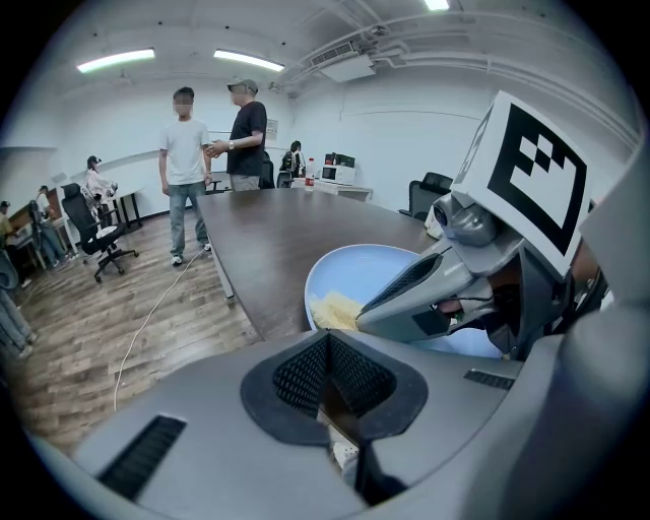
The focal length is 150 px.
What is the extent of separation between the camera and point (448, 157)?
1.77 m

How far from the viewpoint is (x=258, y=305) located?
16.9 centimetres

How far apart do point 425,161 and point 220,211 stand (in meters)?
2.90

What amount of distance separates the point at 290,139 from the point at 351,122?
2.28m

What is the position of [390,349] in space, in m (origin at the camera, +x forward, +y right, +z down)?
(0.072, 0.034, 0.050)

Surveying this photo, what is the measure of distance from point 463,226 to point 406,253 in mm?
200

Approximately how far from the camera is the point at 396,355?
0.07 meters

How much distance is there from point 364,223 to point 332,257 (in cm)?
31.0

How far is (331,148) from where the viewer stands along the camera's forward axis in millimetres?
3203

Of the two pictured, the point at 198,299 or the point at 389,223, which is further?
the point at 198,299

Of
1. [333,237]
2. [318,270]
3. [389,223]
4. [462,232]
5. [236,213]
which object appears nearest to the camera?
[462,232]

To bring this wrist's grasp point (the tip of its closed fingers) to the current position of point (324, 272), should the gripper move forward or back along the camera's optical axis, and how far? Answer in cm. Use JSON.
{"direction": "forward", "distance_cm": 9.4}

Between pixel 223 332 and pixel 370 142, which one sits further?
pixel 370 142

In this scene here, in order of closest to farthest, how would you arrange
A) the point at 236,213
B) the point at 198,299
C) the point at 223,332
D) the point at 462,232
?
the point at 462,232 < the point at 236,213 < the point at 223,332 < the point at 198,299

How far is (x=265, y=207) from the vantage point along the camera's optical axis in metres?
0.54

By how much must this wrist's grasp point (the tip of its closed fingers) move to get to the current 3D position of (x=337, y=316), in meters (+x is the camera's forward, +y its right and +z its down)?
(0.026, 0.002, 0.002)

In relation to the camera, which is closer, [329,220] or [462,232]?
[462,232]

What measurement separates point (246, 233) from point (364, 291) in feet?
0.96

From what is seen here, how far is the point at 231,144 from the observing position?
0.90m

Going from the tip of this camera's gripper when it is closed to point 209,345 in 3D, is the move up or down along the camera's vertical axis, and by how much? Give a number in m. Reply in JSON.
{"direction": "down", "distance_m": 0.522}

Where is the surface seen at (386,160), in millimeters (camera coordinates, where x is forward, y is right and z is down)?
(2468, 1104, -1781)

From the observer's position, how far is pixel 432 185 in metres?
1.25

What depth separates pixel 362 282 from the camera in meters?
0.22

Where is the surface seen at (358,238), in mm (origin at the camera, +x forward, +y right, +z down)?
(377, 78, -47)

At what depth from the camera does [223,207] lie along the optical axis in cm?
51.0

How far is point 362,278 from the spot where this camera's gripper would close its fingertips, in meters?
0.13

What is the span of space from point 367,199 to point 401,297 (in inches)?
124.57
